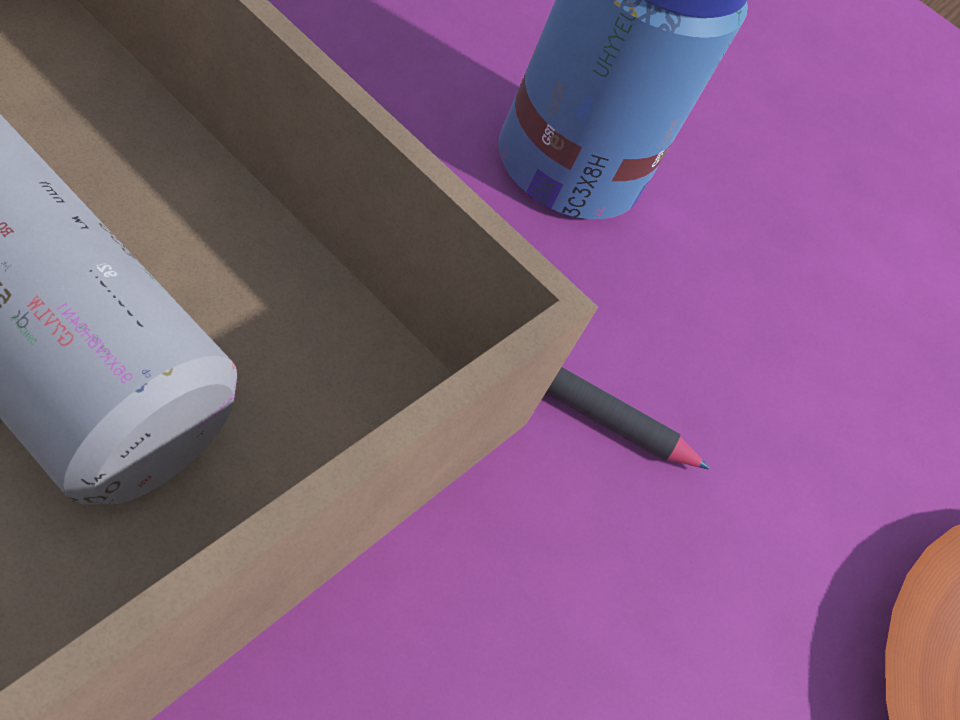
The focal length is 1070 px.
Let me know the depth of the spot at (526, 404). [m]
0.388
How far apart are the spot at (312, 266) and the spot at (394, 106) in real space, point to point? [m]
0.113
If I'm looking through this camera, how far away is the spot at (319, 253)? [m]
0.431
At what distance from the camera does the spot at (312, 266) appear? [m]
0.426
